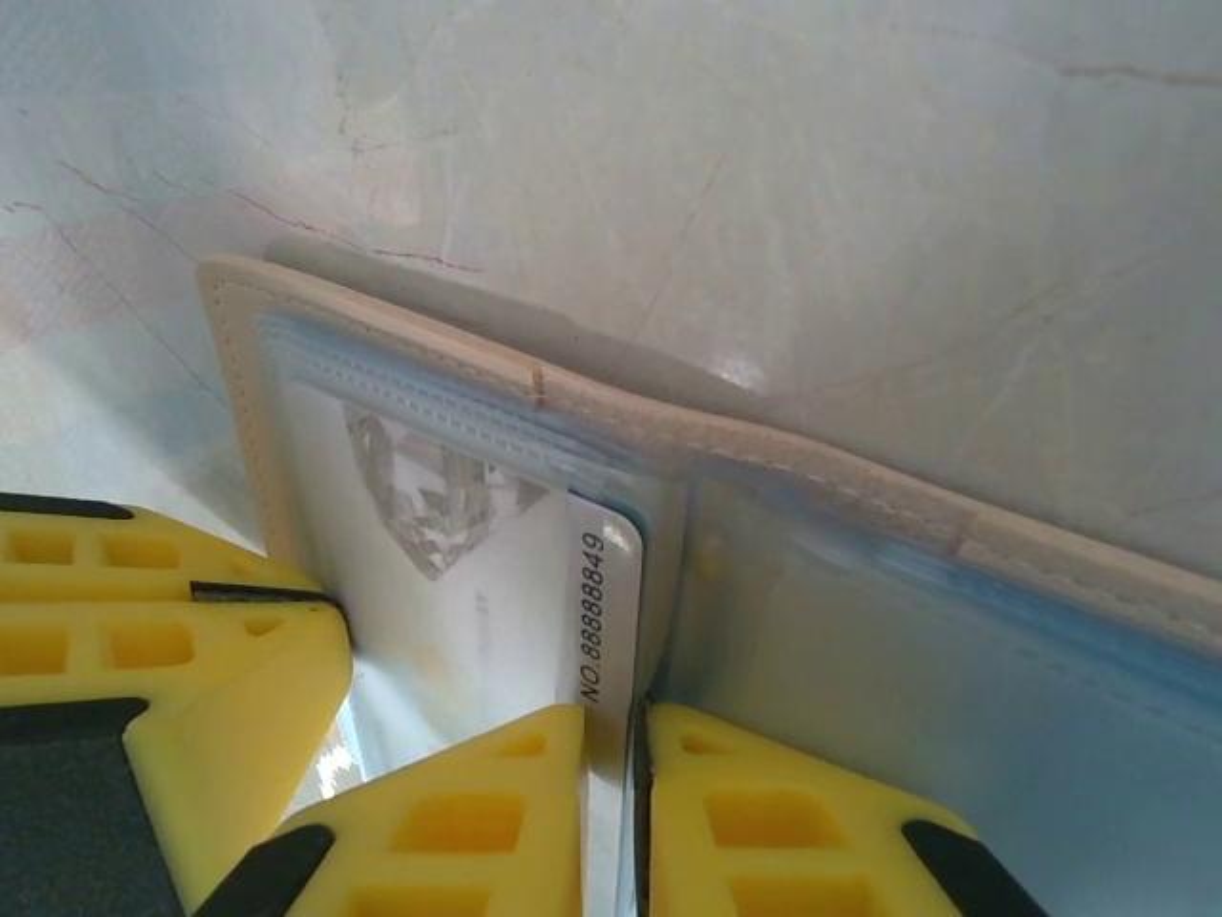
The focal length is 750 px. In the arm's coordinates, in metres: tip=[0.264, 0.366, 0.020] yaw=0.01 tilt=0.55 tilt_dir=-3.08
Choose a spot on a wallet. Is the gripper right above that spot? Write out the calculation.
Wallet: at (531, 535)
Spot straight below the gripper: (624, 730)
Offset right in the image ≈ -0.015 m
Offset up in the image ≈ 0.023 m
Image right, in the arm's axes = (cos(yaw), sin(yaw)) = (cos(0.01), sin(0.01)) = (1.000, 0.010)
Image up, in the arm's axes = (-sin(yaw), cos(yaw)) = (-0.010, 1.000)
Move = offset right * image right + offset up * image up = -0.015 * (1.000, 0.010) + 0.023 * (-0.010, 1.000) = (-0.015, 0.023) m
New position = tip + move = (0.264, 0.366) + (-0.015, 0.023) = (0.249, 0.389) m
Length of the move = sqrt((-0.015)^2 + 0.023^2) = 0.027 m
Lined up (within 0.02 m)? 0.027 >= 0.02, so no
